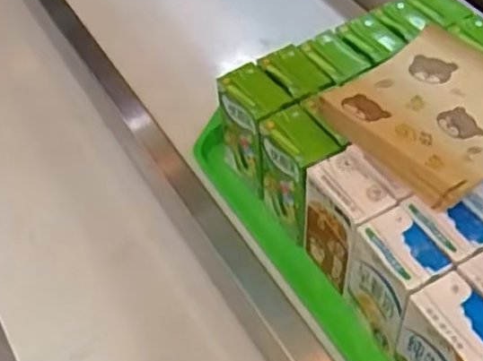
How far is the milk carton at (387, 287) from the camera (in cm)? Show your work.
Opposite edges: (421, 224), (356, 312)
Actual size ≈ 8.3 cm
Size in pixels = √((421 − 356)² + (312 − 224)²) = 109 px
Focal length ≈ 690 px
Distance from the camera = focal length × actual size / size in pixels = 690 × 8.3 / 109 = 52.5 cm
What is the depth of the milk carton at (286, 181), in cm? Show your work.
Opposite edges: (294, 104), (299, 242)
Actual size ≈ 12.1 cm
Size in pixels = √((299 − 294)² + (242 − 104)²) = 138 px
Distance from the camera = focal length × actual size / size in pixels = 690 × 12.1 / 138 = 60.5 cm
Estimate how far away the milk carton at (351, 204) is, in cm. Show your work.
Opposite edges: (371, 163), (309, 257)
Actual size ≈ 9.2 cm
Size in pixels = √((371 − 309)² + (257 − 163)²) = 113 px
Distance from the camera = focal length × actual size / size in pixels = 690 × 9.2 / 113 = 56.2 cm
